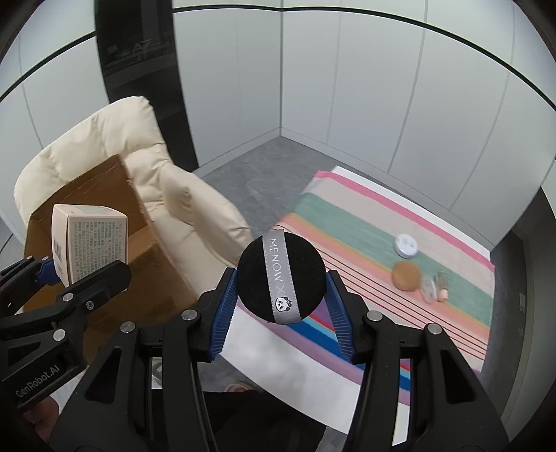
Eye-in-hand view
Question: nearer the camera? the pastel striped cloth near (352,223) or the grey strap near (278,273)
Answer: the grey strap

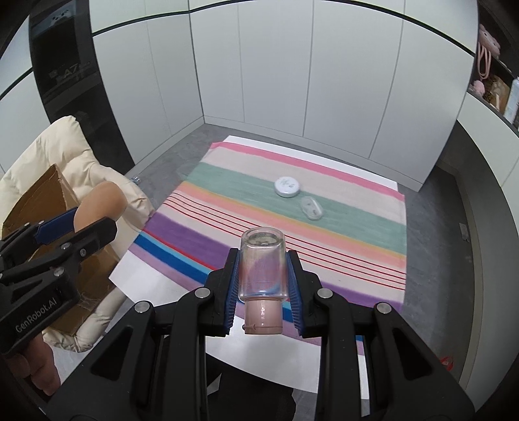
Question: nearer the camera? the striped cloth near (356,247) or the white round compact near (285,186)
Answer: the striped cloth

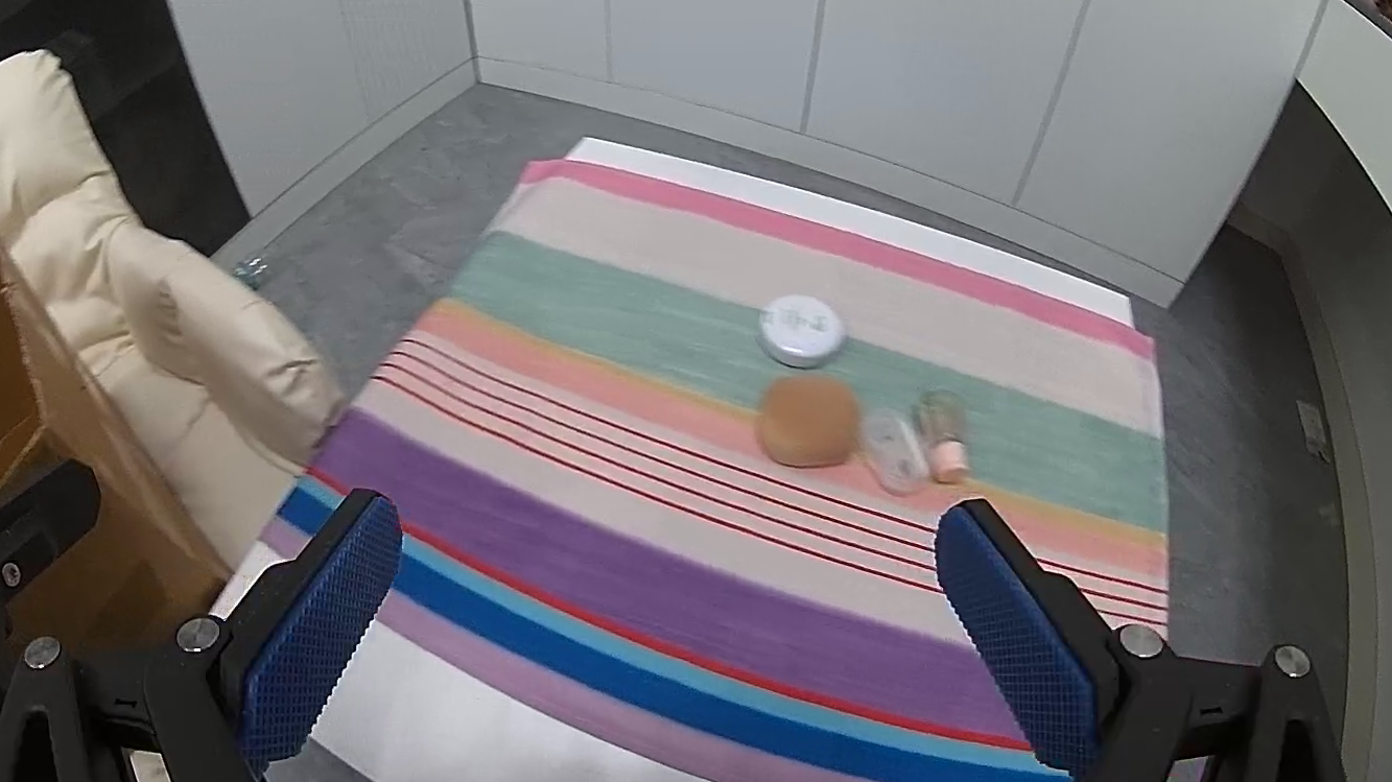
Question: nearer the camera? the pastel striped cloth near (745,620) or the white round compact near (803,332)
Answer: the pastel striped cloth

